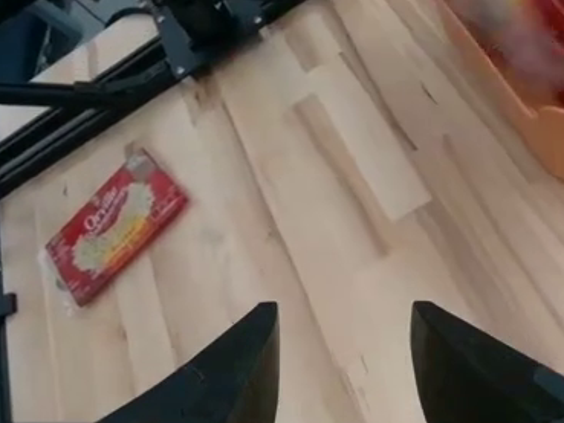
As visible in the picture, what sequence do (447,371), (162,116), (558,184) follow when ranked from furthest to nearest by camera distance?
(162,116) → (558,184) → (447,371)

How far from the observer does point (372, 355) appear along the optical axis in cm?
38.8

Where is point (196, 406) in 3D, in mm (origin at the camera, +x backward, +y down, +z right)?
(-61, 24, -11)

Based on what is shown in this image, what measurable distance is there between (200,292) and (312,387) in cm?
14.7

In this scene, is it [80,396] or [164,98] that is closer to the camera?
[80,396]

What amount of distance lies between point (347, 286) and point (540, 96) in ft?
0.747

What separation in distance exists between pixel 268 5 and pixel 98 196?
29.9 centimetres

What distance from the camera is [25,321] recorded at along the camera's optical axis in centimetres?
55.5

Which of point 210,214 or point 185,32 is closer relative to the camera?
point 210,214

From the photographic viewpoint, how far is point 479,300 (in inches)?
14.72

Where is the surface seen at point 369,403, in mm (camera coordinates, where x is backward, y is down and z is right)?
(-372, 149, 68)

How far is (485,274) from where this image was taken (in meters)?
0.380

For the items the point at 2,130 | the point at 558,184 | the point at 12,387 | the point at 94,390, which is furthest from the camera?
the point at 2,130

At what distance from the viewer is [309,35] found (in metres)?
0.571

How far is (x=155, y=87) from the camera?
2.037 ft

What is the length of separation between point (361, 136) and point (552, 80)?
6.73 inches

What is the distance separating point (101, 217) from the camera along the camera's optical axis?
563mm

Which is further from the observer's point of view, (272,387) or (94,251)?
(94,251)

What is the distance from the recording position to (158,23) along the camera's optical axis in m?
0.645

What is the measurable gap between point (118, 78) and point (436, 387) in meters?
0.645

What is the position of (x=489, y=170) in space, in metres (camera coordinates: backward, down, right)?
(-0.416, -0.035, 0.178)

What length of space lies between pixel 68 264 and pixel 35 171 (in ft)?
0.564

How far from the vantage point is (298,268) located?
0.448 meters
